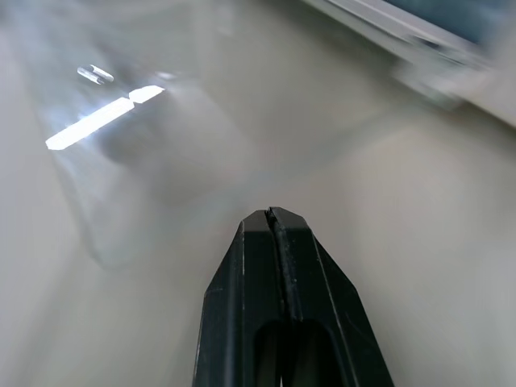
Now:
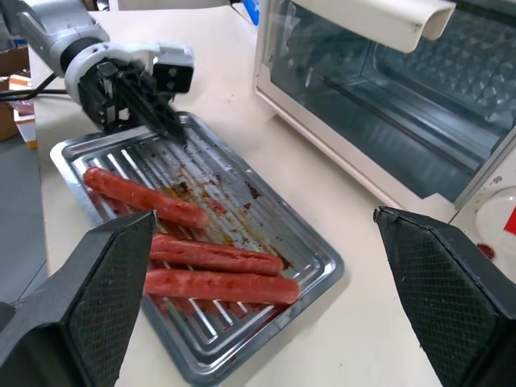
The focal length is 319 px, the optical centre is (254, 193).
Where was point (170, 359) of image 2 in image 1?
out of view
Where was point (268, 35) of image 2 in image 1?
out of view
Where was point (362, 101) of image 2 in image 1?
out of view
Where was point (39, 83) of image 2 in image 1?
out of view
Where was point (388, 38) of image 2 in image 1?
out of view
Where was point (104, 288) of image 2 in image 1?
on the gripper
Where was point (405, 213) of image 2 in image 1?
on the gripper
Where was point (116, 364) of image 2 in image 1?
on the gripper
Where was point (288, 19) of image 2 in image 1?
out of view
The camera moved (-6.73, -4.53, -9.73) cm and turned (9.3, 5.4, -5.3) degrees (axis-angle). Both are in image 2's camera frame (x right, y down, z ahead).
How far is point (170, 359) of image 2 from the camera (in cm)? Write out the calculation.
Same point in image 1: out of view, so can't triangulate
Depth by eye ≈ 18.9 cm
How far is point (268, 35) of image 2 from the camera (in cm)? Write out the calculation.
Same point in image 1: out of view, so can't triangulate
Depth by eye ≈ 34.4 cm
